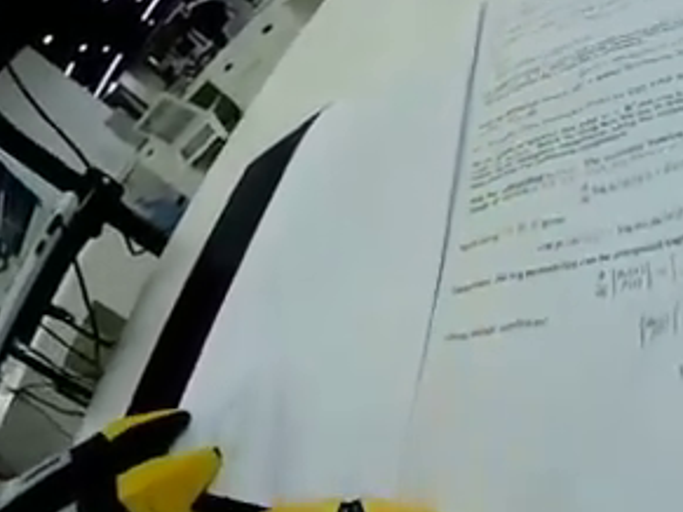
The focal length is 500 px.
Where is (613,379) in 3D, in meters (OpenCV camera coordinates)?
(0.057, 0.025, 0.090)

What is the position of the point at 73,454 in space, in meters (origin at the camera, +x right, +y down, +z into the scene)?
(-0.138, 0.100, 0.214)

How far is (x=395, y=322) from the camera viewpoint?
0.521 feet

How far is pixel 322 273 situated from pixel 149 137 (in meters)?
3.45

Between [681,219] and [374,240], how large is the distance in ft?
0.41

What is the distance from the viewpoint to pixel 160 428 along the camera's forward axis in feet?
0.77

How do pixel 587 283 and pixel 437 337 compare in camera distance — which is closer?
pixel 587 283

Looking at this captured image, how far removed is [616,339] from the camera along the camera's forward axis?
0.10 meters

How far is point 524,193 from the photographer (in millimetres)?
147

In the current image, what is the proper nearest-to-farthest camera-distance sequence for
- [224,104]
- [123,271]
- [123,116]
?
1. [123,271]
2. [224,104]
3. [123,116]

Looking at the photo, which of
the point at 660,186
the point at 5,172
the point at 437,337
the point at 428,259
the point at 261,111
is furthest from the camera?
the point at 261,111

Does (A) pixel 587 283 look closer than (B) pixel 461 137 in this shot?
Yes

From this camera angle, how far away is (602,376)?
9.2 centimetres

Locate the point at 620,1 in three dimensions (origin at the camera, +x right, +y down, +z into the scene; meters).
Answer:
(0.117, -0.110, 0.166)

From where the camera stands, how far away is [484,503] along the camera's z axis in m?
0.10

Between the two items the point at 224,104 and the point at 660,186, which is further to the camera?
the point at 224,104

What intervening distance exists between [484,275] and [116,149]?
4859 mm

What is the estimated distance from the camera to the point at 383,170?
0.777ft

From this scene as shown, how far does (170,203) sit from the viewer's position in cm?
397.2

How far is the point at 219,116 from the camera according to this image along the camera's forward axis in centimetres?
306.9

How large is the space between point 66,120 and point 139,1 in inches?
72.40

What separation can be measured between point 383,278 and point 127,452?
6.36 inches

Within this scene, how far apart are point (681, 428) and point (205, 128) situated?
3.31 metres
